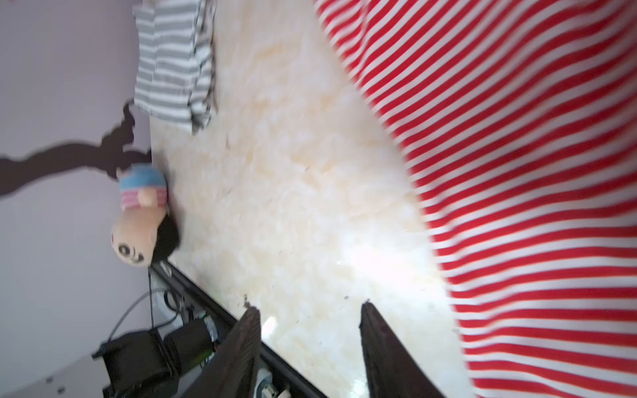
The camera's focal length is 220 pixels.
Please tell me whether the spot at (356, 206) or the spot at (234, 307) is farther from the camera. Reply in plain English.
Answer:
I think the spot at (234, 307).
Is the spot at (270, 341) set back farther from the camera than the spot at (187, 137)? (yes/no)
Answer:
No
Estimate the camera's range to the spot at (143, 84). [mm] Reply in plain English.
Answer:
Somewhere near 393 mm.
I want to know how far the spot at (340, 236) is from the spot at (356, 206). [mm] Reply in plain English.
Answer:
About 33 mm.
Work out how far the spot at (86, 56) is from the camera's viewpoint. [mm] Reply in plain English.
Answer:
436 mm.
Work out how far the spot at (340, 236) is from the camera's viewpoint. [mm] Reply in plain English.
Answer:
The camera is 215 mm from the spot at (340, 236).
